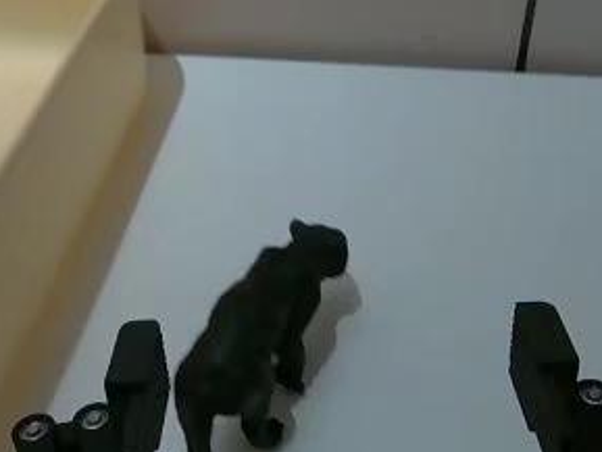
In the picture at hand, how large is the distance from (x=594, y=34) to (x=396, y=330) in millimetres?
179

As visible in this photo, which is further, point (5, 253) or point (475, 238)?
point (475, 238)

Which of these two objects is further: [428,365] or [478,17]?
[478,17]

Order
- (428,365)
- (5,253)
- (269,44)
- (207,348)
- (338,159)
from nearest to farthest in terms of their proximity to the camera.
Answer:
(207,348) < (5,253) < (428,365) < (338,159) < (269,44)

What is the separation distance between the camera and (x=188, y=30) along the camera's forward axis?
0.41 meters

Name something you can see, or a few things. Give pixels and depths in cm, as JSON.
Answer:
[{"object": "panther", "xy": [248, 357], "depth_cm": 23.1}]

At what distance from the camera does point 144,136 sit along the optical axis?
367 millimetres

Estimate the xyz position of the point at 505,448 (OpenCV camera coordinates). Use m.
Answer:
(0.065, 0.070, 0.263)

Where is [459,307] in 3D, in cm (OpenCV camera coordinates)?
(5.8, 2.9, 30.2)

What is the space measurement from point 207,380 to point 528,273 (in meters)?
0.14

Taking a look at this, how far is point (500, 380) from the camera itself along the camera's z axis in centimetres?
28.0

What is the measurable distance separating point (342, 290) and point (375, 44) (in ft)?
0.47

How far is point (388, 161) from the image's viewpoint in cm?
35.2

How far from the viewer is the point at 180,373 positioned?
230 millimetres

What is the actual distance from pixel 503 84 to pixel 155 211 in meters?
0.17

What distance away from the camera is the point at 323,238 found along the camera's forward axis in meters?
0.27

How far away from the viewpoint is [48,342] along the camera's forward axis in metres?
0.29

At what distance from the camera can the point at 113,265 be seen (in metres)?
0.32
